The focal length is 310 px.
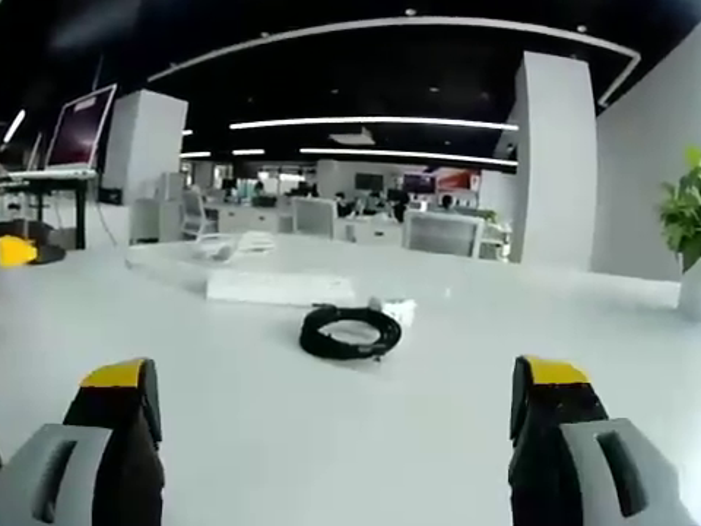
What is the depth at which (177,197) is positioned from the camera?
138.43 inches

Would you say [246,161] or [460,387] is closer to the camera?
[460,387]

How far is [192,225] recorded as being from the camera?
128.91 inches

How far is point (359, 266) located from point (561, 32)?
275.2 cm

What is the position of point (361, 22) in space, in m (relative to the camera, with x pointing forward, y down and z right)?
(2.301, -2.284, 0.137)

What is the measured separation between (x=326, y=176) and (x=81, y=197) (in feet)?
13.35

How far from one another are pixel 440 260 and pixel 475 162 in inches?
162.05

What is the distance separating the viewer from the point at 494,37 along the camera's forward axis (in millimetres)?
2108

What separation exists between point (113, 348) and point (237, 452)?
0.17m

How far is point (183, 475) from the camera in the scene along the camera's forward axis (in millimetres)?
116

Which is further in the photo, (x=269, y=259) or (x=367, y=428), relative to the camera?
(x=269, y=259)

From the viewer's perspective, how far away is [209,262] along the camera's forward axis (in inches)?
23.68

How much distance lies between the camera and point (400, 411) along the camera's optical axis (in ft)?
0.70

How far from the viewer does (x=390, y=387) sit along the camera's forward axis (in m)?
0.25

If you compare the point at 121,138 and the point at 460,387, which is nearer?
the point at 460,387

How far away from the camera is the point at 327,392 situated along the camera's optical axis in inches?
9.16

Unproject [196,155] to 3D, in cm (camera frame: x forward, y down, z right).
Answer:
(469.4, -183.9, -270.2)

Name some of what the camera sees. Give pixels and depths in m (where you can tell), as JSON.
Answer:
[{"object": "black charger cable", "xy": [349, 330]}, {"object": "power strip", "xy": [281, 288], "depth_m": 0.418}]
